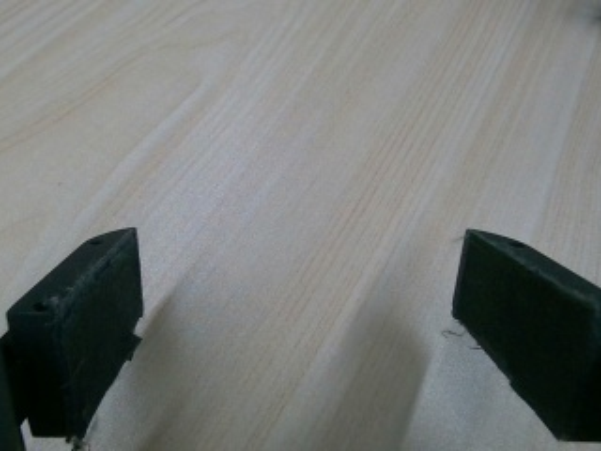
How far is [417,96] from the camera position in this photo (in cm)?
16.1

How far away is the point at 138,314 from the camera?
106 millimetres

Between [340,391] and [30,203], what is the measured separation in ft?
0.350

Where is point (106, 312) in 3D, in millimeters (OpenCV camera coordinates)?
(-37, 17, 74)

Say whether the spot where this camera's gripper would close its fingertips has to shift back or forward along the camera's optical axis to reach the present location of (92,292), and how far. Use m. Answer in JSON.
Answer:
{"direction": "back", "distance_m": 0.044}

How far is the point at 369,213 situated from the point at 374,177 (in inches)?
0.57

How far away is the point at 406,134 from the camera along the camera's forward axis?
152 mm

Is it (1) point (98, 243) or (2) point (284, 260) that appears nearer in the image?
(1) point (98, 243)

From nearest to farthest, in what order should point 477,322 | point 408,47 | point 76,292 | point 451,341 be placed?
point 76,292, point 477,322, point 451,341, point 408,47

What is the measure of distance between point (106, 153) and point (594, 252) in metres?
0.162

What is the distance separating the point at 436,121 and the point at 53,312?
141mm

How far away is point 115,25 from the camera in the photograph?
158mm

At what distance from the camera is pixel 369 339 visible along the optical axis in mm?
115

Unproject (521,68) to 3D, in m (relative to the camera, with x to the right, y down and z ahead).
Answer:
(0.091, -0.065, 0.177)

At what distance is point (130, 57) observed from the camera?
151 mm

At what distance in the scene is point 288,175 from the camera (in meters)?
0.136

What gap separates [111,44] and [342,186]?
0.349 ft

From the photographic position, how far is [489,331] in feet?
0.294

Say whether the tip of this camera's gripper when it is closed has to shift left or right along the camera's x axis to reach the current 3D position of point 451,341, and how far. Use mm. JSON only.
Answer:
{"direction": "right", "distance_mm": 43}

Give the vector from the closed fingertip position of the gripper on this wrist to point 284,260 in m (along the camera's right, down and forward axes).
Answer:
(-0.004, 0.003, 0.008)

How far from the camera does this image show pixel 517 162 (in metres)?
0.152

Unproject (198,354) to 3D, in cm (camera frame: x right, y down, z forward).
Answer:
(-2.7, 3.4, 10.6)

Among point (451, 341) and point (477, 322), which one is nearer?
point (477, 322)

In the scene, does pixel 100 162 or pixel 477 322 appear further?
pixel 100 162

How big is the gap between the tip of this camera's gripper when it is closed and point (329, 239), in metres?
0.017

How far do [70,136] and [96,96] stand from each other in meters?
0.019

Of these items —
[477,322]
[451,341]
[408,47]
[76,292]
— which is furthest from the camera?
[408,47]
